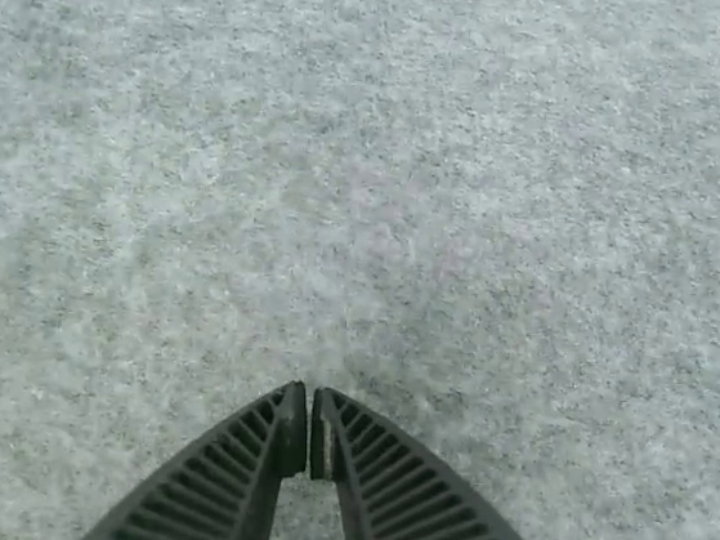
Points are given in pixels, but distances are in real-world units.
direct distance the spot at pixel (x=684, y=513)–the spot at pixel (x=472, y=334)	8.9 cm
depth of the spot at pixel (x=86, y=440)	15.7 cm
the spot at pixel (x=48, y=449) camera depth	15.4 cm
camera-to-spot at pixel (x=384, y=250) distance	20.6 cm
